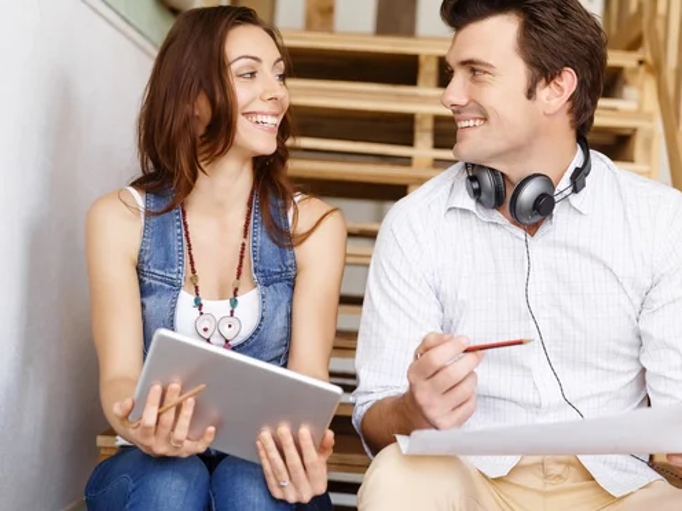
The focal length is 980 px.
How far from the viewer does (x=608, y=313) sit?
138cm

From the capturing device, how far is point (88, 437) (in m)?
1.91

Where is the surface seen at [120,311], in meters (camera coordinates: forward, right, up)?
(1.47, -0.33, -0.08)

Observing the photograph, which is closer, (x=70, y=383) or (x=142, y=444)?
(x=142, y=444)

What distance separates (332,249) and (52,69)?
0.54 meters

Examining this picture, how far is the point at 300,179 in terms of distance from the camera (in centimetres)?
243

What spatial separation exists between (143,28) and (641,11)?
55.9 inches

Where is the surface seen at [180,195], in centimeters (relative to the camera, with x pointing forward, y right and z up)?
(159, -26, 10)

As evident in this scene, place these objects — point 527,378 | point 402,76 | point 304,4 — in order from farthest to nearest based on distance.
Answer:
point 304,4
point 402,76
point 527,378

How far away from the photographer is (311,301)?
1.55 meters

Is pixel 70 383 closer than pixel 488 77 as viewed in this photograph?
No

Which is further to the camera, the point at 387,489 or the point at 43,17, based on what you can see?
the point at 43,17

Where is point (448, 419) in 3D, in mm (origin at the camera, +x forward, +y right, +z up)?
(1141, 125, -191)

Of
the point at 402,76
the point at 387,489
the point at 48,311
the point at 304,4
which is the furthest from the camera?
the point at 304,4

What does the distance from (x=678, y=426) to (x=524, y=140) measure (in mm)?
563

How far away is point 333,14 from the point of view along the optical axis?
3.55m

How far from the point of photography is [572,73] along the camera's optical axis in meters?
1.50

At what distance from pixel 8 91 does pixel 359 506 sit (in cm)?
77

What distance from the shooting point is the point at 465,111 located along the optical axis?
1.46 metres

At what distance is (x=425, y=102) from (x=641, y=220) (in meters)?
1.08

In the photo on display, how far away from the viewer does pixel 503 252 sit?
4.65 feet

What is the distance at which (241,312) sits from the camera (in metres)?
1.54

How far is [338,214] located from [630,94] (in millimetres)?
1246
